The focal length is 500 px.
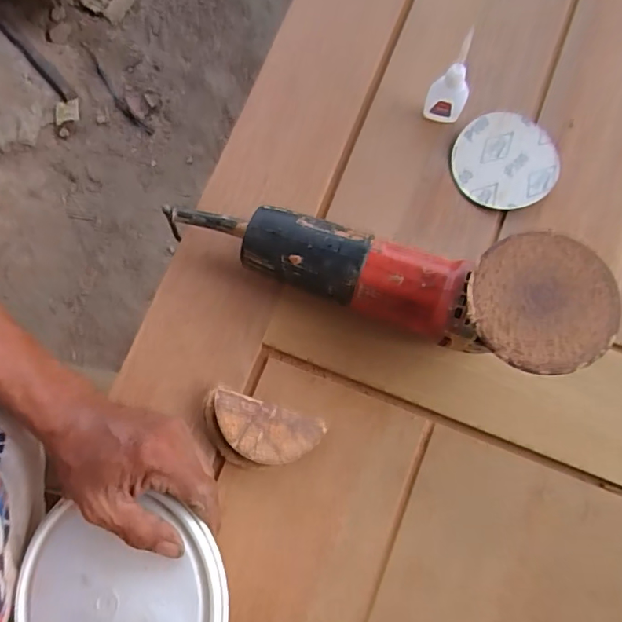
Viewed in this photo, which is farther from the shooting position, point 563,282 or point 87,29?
point 87,29

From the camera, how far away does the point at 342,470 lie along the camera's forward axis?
0.427 meters

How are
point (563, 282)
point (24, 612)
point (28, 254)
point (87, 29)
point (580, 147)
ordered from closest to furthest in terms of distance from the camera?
point (563, 282) < point (24, 612) < point (580, 147) < point (28, 254) < point (87, 29)

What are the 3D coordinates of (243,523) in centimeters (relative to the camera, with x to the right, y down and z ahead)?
(-5.6, 17.6, 41.6)

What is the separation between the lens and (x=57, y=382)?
378mm

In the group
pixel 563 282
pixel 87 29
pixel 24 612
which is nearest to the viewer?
pixel 563 282

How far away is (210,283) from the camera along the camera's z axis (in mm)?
456

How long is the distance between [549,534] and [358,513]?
0.154m

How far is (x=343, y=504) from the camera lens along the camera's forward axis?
42.0cm

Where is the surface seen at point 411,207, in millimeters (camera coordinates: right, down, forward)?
(95, -98, 478)

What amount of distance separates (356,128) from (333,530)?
14.58 inches

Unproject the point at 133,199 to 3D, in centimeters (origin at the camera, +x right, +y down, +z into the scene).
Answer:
(-48.4, -30.4, 137.5)

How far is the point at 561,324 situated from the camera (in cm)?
32.4

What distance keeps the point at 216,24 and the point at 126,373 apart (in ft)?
4.325

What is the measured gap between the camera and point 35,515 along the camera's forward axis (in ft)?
1.392

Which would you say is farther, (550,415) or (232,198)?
(232,198)

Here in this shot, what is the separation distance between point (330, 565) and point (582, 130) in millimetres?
452

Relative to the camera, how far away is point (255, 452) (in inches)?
15.93

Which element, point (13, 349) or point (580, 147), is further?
point (580, 147)

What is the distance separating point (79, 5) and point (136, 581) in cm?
160.1

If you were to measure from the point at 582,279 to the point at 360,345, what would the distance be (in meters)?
0.181

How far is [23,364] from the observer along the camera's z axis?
36.3 centimetres

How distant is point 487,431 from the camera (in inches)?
16.83
